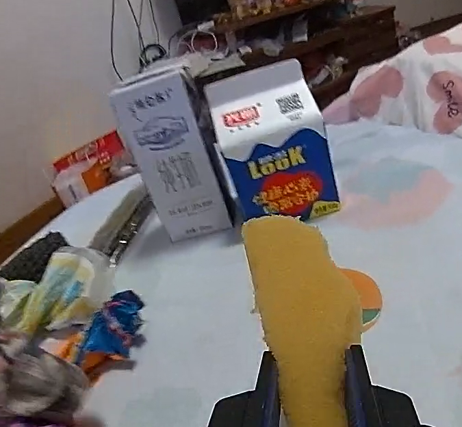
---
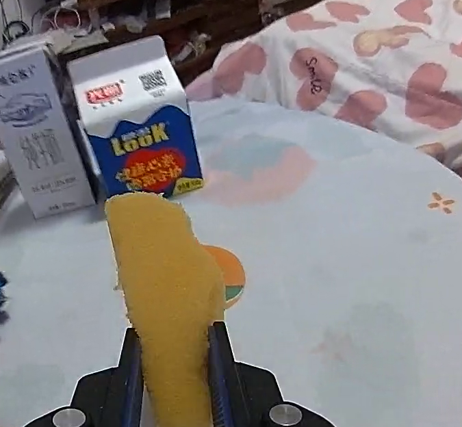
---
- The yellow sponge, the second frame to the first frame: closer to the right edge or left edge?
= right edge
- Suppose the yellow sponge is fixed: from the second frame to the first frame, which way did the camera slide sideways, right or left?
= left
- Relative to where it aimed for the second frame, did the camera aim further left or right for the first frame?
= left
